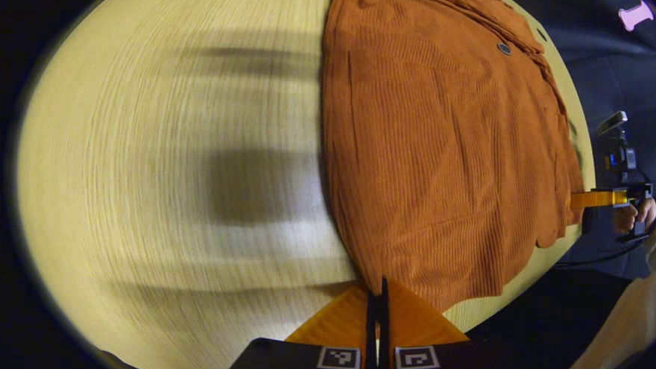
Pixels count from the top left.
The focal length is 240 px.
The camera depth at pixel x=217, y=271 is 12 cm.
The photo places the orange garment at x=442, y=137 at a depth of 16 cm.
Measured point to point, the orange garment at x=442, y=137 and pixel x=303, y=12 are 16 cm apart.
From where the picture was taken, pixel x=254, y=293 is about 12 cm away.
A string stretched from pixel x=363, y=210 to pixel x=254, y=293 would measure 9 cm.
Pixel x=217, y=271 and pixel x=177, y=140 are 9 cm apart.
As for pixel x=363, y=210 and pixel x=452, y=163, the farther away is pixel x=452, y=163.
